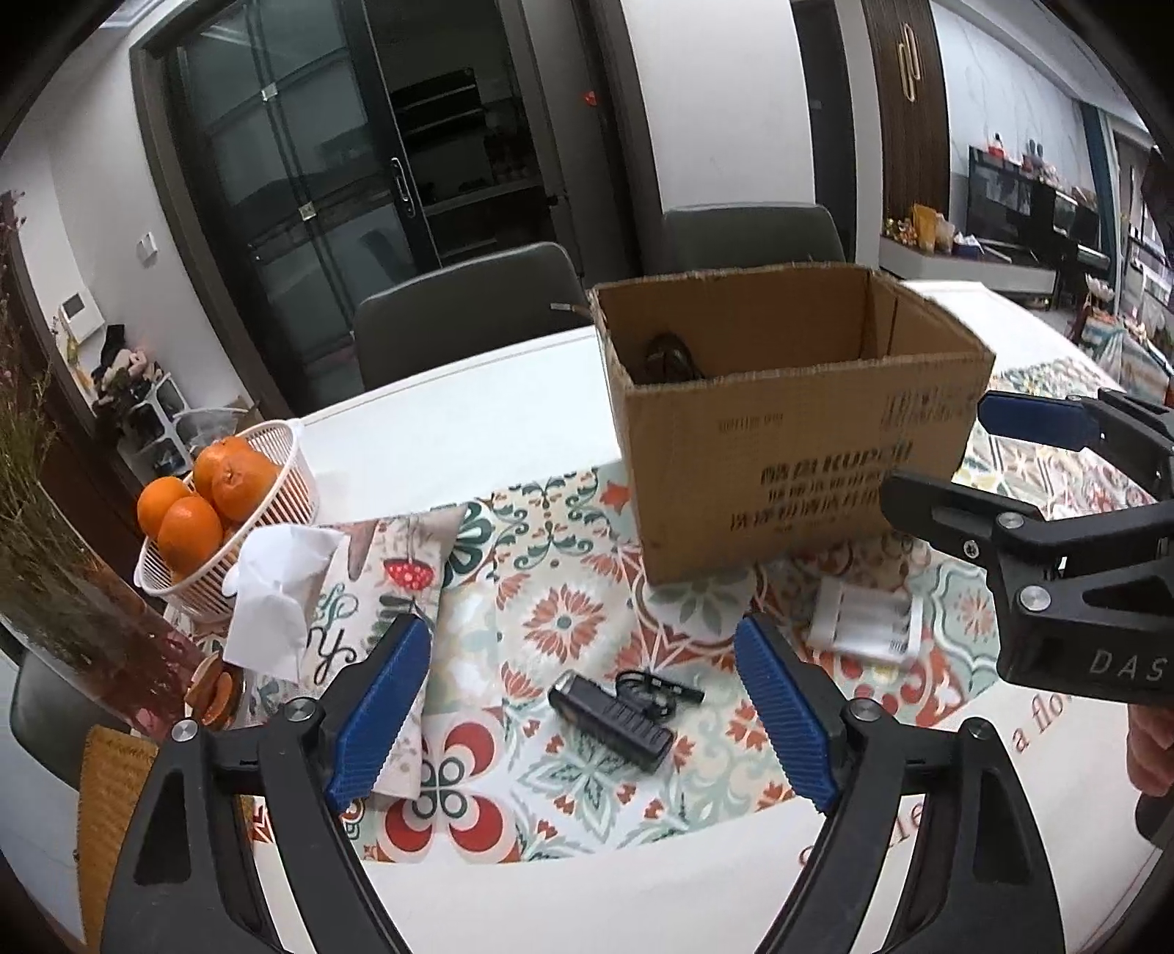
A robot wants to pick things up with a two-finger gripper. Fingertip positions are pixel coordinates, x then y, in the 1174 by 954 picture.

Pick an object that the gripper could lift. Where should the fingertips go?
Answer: [[588, 758], [660, 659]]

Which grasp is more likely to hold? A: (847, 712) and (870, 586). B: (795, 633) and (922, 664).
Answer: B

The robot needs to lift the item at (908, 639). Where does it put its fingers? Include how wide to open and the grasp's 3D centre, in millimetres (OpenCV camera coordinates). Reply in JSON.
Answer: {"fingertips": [[799, 619], [923, 629]], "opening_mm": 89, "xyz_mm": [176, 79, 233]}

